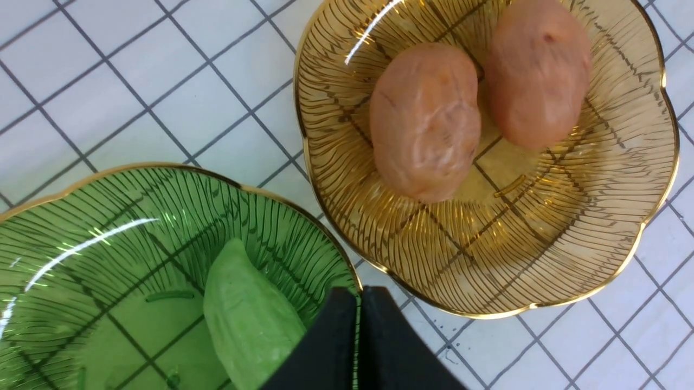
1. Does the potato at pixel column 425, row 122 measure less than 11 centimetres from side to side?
yes
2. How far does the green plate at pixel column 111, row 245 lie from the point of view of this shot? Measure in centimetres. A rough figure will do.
29
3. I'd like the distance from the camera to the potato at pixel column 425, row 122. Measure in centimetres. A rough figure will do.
27
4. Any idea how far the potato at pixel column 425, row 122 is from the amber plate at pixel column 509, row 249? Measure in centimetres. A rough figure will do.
12
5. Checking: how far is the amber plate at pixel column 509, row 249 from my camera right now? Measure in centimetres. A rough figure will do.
34
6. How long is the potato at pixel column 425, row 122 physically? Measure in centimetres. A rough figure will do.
9
